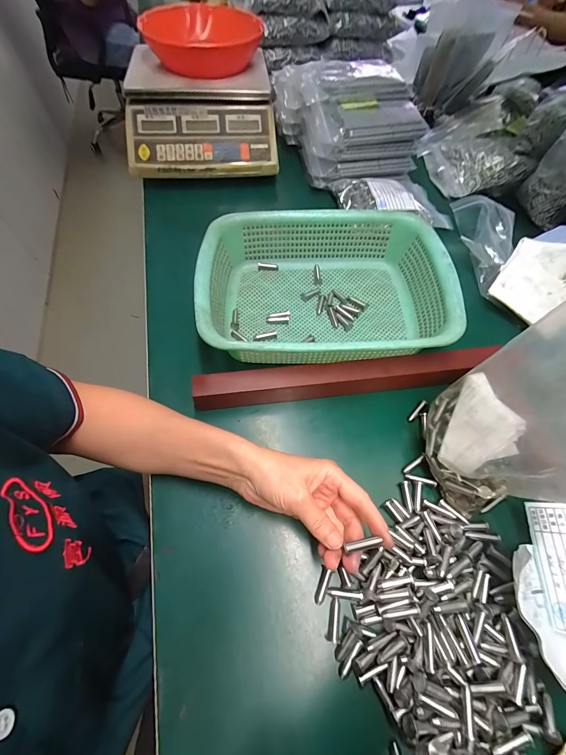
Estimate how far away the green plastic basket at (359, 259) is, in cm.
40.2
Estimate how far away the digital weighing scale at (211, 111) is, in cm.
58.5
